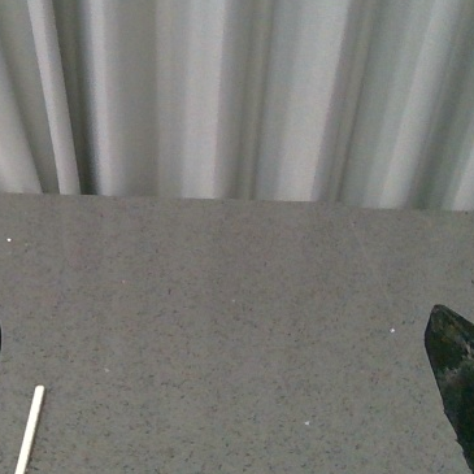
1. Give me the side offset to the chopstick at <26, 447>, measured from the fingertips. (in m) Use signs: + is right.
-0.108
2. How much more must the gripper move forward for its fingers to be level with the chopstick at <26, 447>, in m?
0.163
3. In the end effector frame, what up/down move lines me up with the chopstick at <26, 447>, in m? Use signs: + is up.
-0.279
